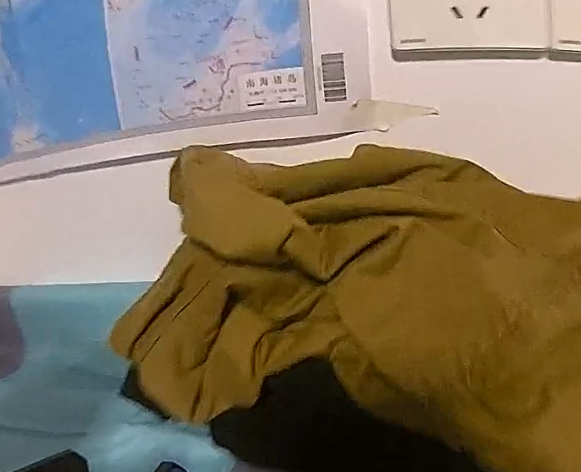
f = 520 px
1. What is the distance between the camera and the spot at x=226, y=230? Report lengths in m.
Looks like 0.220m.
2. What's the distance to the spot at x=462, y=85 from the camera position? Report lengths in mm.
Roughly 275mm from the viewpoint.
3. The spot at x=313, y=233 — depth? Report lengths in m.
0.223m, roughly.
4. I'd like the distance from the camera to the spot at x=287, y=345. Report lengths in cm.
The spot at x=287, y=345 sits about 23.1cm away.
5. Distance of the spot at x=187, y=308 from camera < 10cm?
nope
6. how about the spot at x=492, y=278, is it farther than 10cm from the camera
yep
